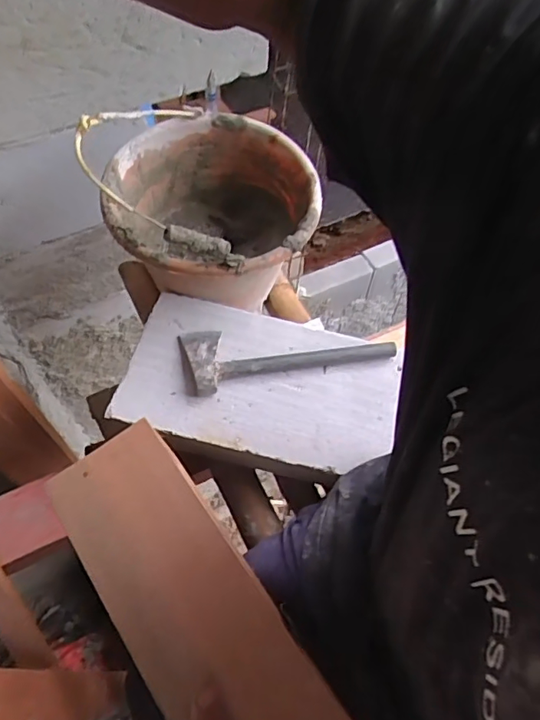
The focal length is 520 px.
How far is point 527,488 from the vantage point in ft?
0.776

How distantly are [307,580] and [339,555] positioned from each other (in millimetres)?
43

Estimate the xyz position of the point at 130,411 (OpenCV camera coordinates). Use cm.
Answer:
(-17.4, 6.3, 64.4)

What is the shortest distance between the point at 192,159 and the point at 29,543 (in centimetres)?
59.1

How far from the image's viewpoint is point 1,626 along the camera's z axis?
0.439 m

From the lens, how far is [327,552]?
21.80 inches

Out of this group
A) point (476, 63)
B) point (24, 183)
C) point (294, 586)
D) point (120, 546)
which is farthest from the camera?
point (24, 183)

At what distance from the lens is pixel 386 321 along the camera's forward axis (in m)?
1.810

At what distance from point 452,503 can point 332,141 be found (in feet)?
0.667

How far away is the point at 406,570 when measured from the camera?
0.368m

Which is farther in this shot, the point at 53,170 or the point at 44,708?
the point at 53,170

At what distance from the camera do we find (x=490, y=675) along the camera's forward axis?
26.3 centimetres

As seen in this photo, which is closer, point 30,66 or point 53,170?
point 30,66

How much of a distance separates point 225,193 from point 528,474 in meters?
0.677

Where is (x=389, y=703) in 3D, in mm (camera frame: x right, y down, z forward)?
(111, 320, 484)

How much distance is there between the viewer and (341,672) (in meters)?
0.498

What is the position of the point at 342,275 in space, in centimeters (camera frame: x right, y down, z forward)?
(21.2, -24.8, 151.7)

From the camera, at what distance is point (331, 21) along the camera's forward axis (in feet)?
0.746

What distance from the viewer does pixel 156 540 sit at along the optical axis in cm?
45.6

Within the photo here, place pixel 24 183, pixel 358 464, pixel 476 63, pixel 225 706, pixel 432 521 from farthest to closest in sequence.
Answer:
pixel 24 183 > pixel 358 464 > pixel 225 706 > pixel 432 521 > pixel 476 63

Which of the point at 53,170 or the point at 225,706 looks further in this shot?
the point at 53,170

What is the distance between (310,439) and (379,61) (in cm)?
49.1

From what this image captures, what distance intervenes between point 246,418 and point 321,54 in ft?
1.571
